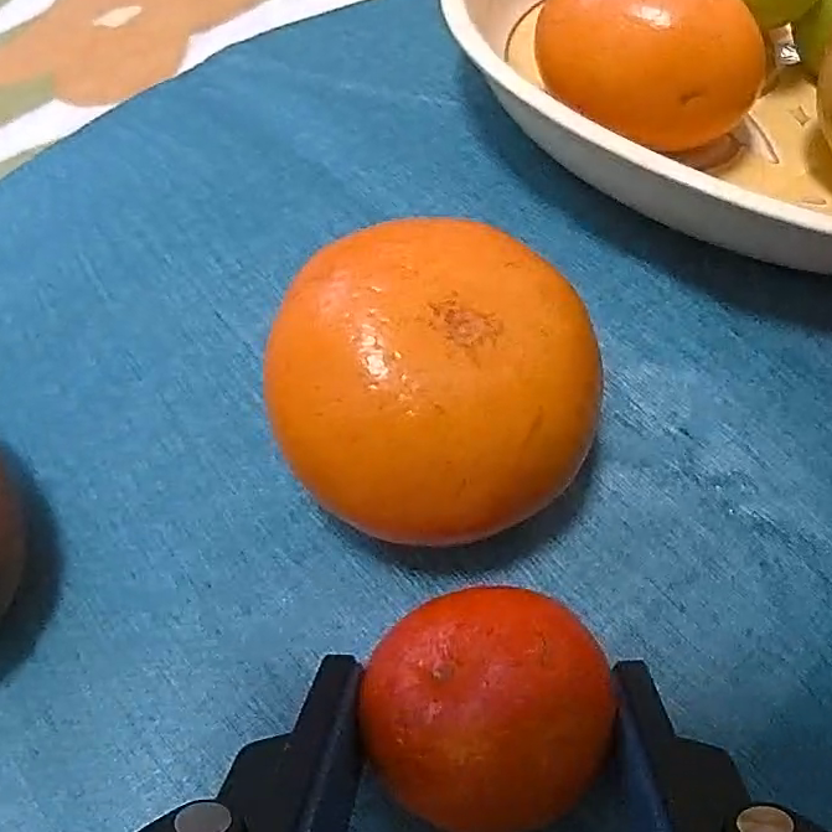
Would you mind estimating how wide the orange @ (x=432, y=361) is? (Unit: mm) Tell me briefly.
The real-world width of the orange @ (x=432, y=361) is close to 54 millimeters.
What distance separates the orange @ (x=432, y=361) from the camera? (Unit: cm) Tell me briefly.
From the viewpoint of this photo, the orange @ (x=432, y=361) is 10.9 centimeters away.
